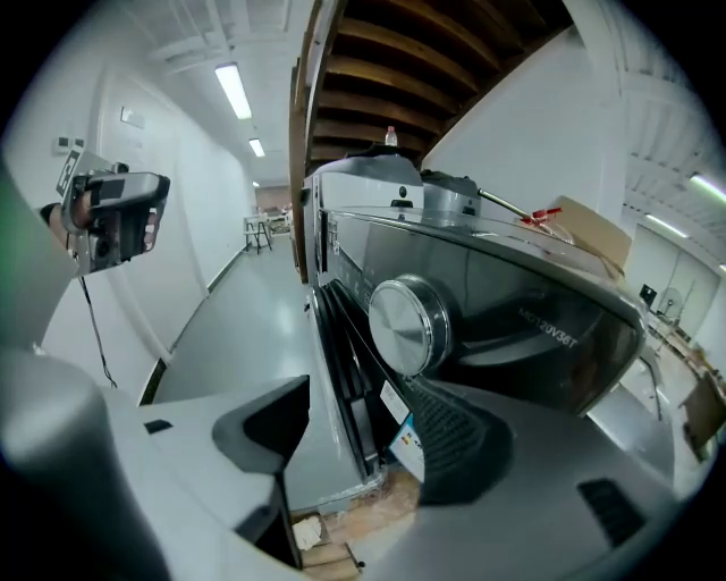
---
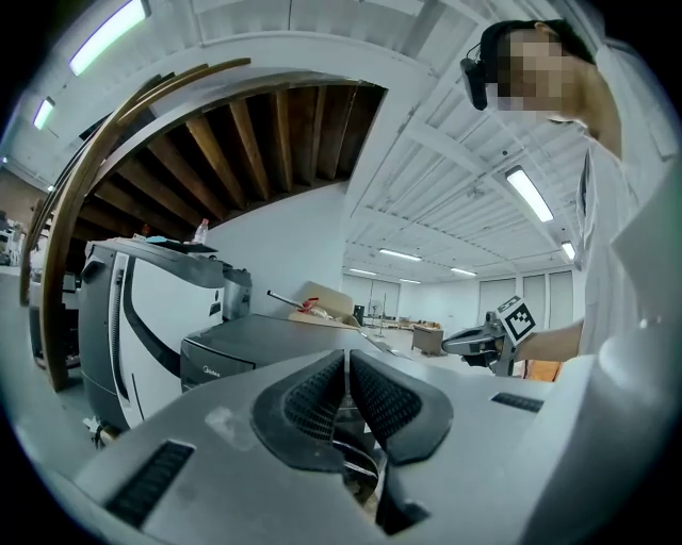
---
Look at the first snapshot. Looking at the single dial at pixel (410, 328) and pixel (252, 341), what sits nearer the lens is the single dial at pixel (410, 328).
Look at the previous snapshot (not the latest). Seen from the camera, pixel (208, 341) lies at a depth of 103 cm.
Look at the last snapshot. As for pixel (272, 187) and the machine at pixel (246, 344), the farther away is pixel (272, 187).
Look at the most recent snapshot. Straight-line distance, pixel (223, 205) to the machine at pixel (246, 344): 168 cm.
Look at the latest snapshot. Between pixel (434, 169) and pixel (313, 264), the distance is 180 cm.
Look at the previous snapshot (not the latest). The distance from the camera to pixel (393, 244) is 12 cm.
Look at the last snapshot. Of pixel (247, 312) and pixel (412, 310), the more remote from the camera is pixel (412, 310).
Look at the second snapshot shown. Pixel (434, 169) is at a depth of 154 cm.
